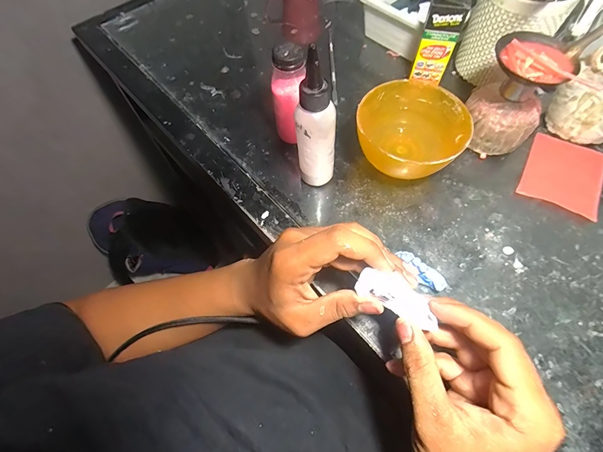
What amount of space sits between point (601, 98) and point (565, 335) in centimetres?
23.8

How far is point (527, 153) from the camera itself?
0.360 metres

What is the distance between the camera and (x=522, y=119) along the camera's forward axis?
1.062ft

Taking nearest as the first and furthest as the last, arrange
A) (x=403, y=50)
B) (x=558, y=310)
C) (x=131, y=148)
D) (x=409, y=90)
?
1. (x=558, y=310)
2. (x=409, y=90)
3. (x=403, y=50)
4. (x=131, y=148)

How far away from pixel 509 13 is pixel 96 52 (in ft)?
1.835

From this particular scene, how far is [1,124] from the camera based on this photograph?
666mm

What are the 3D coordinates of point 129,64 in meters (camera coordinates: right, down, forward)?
(-0.250, -0.235, 0.453)

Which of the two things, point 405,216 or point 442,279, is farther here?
point 405,216

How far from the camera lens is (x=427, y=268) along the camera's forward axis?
28.9 centimetres

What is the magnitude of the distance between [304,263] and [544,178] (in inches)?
11.82

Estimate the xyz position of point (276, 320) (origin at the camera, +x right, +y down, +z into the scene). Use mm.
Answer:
(-20, 77, 255)

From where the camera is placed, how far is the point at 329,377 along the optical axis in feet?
0.993

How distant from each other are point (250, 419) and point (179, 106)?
377 mm

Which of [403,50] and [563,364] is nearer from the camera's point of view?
[563,364]

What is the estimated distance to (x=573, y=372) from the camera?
0.260m

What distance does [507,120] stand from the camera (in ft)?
1.059

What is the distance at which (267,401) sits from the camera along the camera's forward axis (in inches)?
10.39

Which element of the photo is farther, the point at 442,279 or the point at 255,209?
the point at 255,209

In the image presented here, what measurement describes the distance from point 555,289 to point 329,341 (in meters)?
0.227

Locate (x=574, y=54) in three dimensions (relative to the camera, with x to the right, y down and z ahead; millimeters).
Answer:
(247, -155, 282)

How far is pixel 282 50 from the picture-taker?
290mm

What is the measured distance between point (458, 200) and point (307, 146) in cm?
17.6

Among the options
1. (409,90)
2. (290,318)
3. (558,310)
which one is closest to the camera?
(290,318)
